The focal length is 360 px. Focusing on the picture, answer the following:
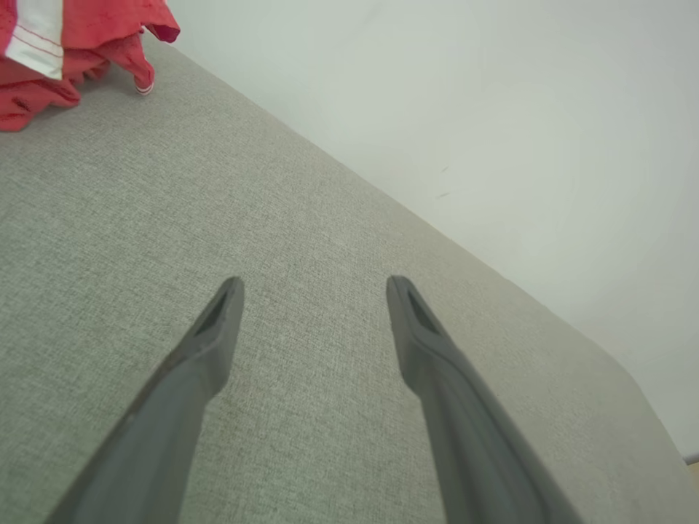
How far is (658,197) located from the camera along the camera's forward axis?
0.67 m

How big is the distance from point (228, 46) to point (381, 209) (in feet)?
1.25

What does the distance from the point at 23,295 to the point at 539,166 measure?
27.97 inches

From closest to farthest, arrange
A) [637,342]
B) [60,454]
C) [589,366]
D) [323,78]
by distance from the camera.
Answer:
1. [60,454]
2. [589,366]
3. [323,78]
4. [637,342]

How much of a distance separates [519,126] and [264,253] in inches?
21.47

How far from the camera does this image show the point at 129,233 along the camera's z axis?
18.0 centimetres

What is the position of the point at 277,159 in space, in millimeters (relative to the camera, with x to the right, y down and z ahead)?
(-67, -96, 332)

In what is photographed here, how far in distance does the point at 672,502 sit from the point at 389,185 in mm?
566

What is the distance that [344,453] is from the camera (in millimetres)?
181

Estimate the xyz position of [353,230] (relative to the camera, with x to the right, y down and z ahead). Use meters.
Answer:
(0.003, -0.028, 0.324)

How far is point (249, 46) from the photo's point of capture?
545 millimetres

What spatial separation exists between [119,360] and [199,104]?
0.26 metres

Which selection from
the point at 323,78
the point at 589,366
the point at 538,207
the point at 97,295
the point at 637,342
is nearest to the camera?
the point at 97,295

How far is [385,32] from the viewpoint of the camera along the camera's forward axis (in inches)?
21.15

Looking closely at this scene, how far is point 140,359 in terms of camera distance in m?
0.15

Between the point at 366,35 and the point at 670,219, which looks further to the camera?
the point at 670,219

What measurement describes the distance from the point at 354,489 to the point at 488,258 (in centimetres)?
64.9

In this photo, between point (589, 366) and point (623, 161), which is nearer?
point (589, 366)

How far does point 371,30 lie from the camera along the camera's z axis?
536 mm

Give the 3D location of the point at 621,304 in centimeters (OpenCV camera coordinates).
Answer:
(58.2, 9.2, 80.3)

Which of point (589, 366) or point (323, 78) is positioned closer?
point (589, 366)

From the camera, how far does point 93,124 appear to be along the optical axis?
215 millimetres

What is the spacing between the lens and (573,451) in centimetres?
31.7
